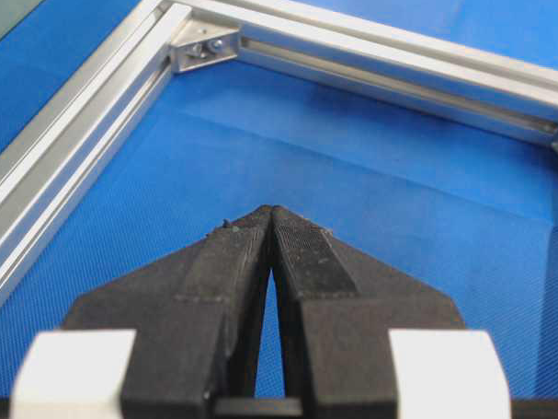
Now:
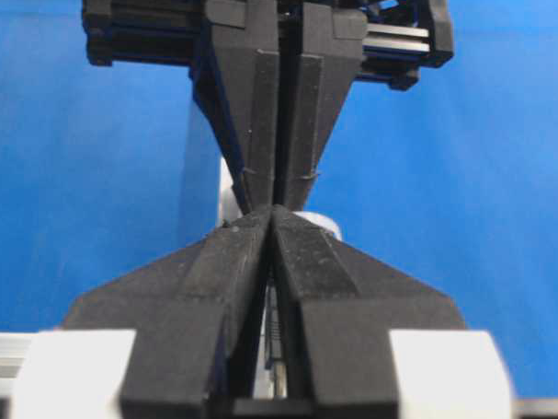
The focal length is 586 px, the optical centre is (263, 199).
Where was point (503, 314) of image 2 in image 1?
out of view
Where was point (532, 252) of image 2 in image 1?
out of view
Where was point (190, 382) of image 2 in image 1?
on the gripper
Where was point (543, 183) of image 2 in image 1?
out of view
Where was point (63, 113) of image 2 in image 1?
hidden
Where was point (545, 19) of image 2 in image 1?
out of view
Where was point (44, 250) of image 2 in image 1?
out of view
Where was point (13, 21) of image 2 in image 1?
[306, 164]
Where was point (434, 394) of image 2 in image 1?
on the gripper
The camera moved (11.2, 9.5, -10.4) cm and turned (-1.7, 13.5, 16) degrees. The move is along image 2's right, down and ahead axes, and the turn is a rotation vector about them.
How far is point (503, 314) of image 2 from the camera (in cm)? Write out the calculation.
Same point in image 1: out of view, so can't triangulate
Estimated depth ≈ 27.4 cm
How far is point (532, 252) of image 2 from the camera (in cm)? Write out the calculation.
Same point in image 1: out of view, so can't triangulate
Estimated depth ≈ 29.6 cm
